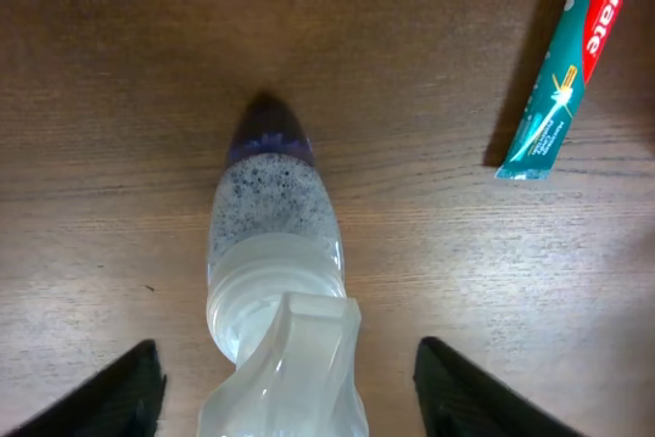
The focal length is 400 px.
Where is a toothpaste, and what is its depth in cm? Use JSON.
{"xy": [588, 17], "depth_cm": 18.2}
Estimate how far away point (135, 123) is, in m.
0.211
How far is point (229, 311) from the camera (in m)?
0.114
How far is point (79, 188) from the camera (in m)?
0.225
